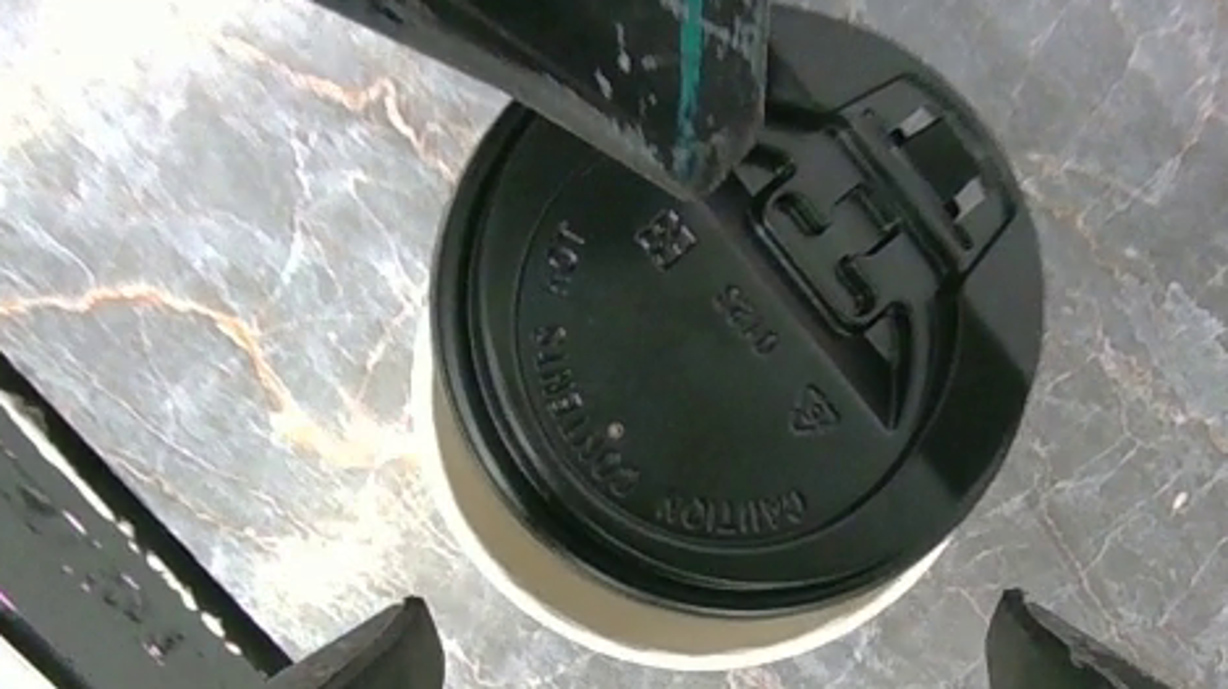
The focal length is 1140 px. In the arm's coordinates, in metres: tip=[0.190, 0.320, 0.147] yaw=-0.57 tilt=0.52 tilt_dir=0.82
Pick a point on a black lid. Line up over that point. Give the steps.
Black lid: pixel (737, 349)
Spot straight below the gripper: (705, 590)
Gap right in the image ≈ 0.005 m
Gap up in the image ≈ 0.033 m
Image right, in the arm's axes = (cos(yaw), sin(yaw)) = (cos(-0.57), sin(-0.57)) = (0.842, -0.540)
Image up, in the arm's axes = (-sin(yaw), cos(yaw)) = (0.540, 0.842)
Move = gap right × image right + gap up × image up = 0.005 × (0.842, -0.540) + 0.033 × (0.540, 0.842) = (0.022, 0.025) m
Target = tip + move = (0.190, 0.320) + (0.022, 0.025) = (0.212, 0.345) m
Length of the move = √(0.022² + 0.025²) = 0.033 m
Lined up to begin with (within 0.02 m)? 0.033 ≥ 0.02, so no
